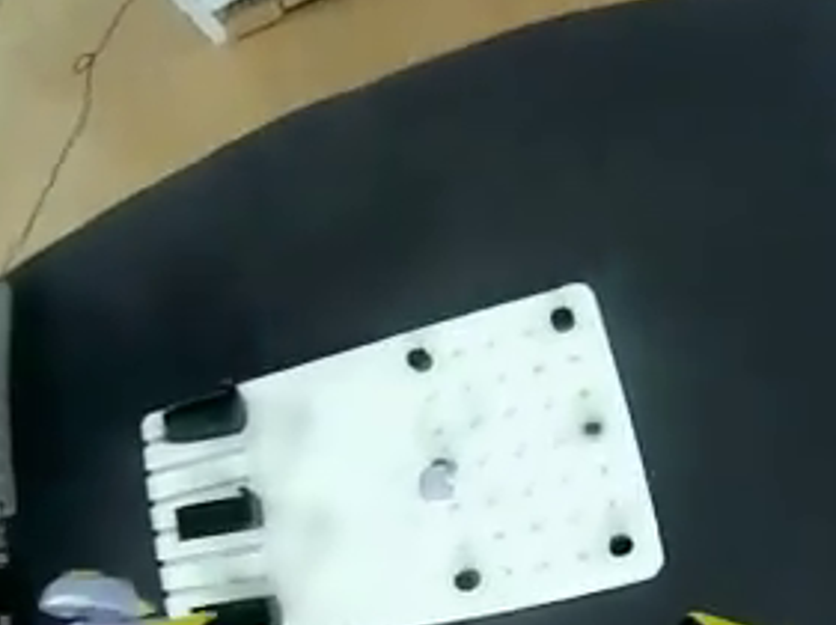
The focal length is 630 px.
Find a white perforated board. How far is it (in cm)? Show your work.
Position in the image: (379, 537)
Opposite edges: (355, 350), (429, 623)
Span in pixels = √((429 − 355)² + (623 − 350)²) = 283 px
Actual span ≈ 15.6 cm
Depth = focal length × actual span / span in pixels = 630 × 15.6 / 283 = 34.7 cm
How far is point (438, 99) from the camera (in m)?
0.377
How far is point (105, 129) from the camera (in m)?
1.502
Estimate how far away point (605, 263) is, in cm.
33.4
